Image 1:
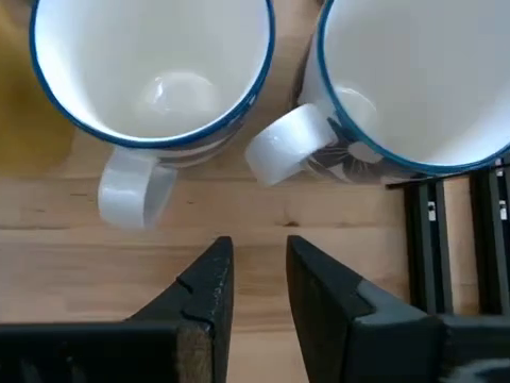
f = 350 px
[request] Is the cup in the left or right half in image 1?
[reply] left
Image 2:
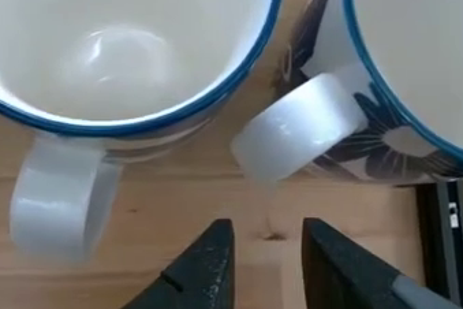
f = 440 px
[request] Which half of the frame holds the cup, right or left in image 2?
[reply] left
